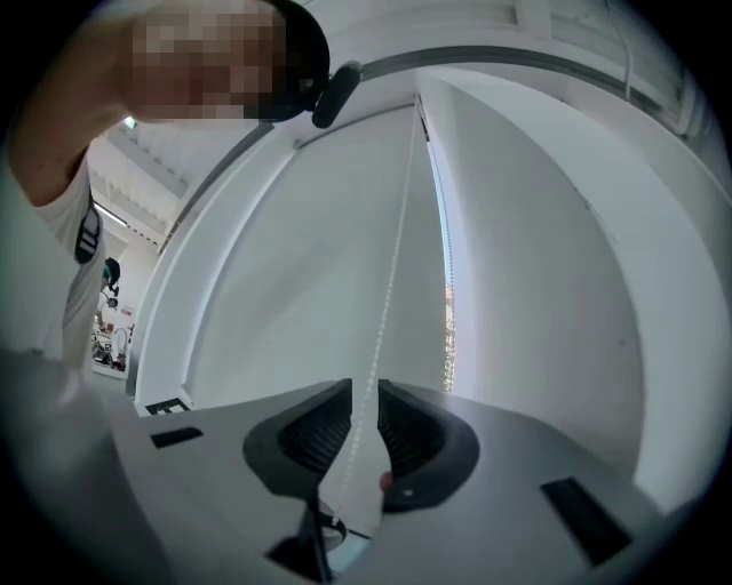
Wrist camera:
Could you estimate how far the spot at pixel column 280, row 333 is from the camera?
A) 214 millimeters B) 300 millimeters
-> B)
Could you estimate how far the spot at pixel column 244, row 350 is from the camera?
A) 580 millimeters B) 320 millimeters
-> B)
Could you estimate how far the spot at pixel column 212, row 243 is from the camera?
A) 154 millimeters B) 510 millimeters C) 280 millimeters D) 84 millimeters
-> B)
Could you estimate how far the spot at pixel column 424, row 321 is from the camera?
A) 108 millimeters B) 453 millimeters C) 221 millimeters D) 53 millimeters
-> C)
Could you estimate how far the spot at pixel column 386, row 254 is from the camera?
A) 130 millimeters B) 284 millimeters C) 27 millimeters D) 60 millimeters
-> B)
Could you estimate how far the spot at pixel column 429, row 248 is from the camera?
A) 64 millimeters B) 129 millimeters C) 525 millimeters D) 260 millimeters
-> D)
